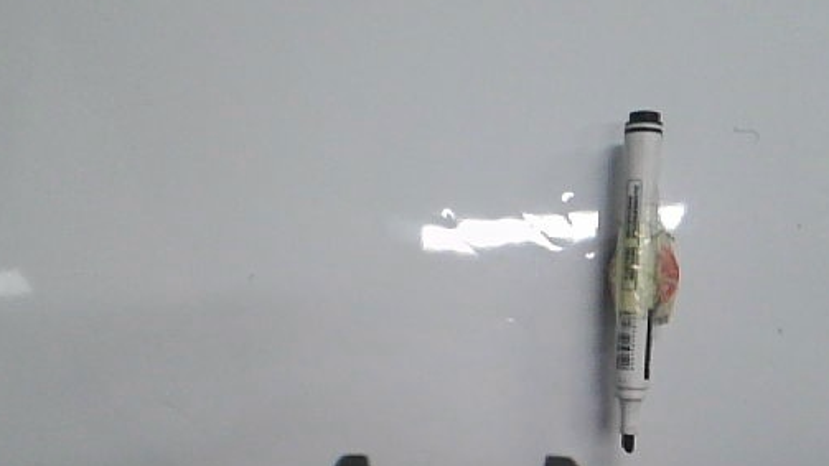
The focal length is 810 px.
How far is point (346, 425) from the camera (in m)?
0.34
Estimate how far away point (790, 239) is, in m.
0.36
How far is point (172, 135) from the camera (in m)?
0.34
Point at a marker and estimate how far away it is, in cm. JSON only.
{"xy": [633, 275], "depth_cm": 32.7}
